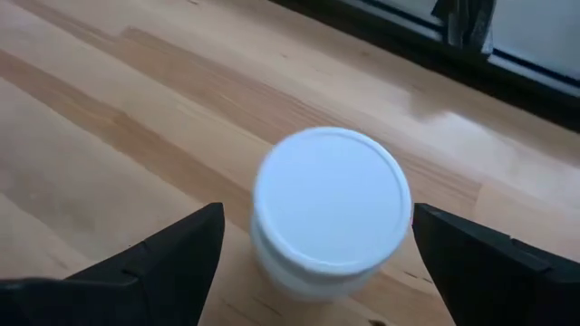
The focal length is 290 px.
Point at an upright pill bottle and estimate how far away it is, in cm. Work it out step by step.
Pixel: (330, 210)
Edges: (265, 156), (381, 265)
Size in pixels = sqrt((381 - 265)**2 + (265 - 156)**2) = 159 px
Real size ~ 3.6 cm
Depth = focal length * real size / size in pixels = 290 * 3.6 / 159 = 6.6 cm
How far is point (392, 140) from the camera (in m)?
0.16
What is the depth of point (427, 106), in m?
0.17
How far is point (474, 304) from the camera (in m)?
0.08
